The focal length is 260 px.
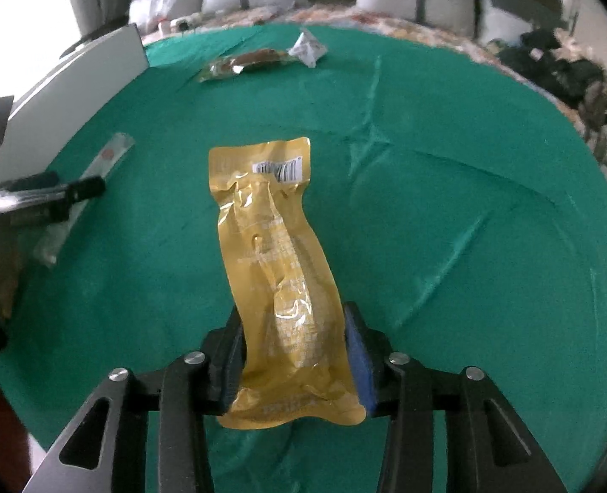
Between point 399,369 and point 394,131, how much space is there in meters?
0.183

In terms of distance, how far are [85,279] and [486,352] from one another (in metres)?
0.247

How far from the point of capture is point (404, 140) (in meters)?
0.184

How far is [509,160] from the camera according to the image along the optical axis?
179mm

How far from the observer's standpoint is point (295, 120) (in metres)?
0.199

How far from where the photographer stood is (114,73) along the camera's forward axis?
0.253 meters

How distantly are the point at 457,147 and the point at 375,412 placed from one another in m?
0.208

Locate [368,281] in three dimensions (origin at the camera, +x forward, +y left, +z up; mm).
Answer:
(130, -33, -18)

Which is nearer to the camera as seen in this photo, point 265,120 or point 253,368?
point 253,368

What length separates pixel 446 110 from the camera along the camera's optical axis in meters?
0.212

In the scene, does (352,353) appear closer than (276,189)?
Yes

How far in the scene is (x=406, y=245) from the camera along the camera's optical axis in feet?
0.456

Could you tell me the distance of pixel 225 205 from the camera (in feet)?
0.391

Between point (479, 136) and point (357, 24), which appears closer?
point (479, 136)

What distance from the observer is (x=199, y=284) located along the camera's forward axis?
131mm

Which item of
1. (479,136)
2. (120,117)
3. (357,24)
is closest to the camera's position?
(479,136)

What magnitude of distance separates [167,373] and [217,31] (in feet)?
1.999

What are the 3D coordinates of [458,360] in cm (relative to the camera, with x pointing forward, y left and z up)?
(10.6, -7.8, -5.8)

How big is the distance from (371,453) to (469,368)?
0.198 ft

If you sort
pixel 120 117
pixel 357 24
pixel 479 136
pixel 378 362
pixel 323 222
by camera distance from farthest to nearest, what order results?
1. pixel 357 24
2. pixel 120 117
3. pixel 479 136
4. pixel 323 222
5. pixel 378 362

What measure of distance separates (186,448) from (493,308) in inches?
6.08

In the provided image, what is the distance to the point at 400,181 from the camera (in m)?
0.163

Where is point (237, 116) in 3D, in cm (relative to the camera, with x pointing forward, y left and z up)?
(20.6, 5.7, 11.5)
